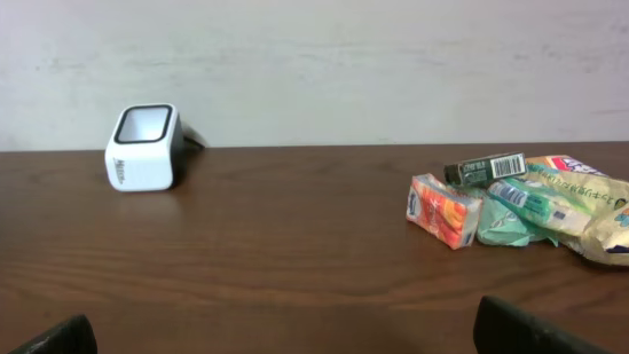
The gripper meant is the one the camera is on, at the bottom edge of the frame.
To grasp the barcode label located at x=505, y=166, the jaws have to slide right.
Projected onto the approach axis, the distance from the fingertips to the dark green pack located at x=474, y=173 comes to 28.7 centimeters.
The remaining forward travel before the fingers are even with the barcode label located at x=505, y=166 is 28.3 centimeters.
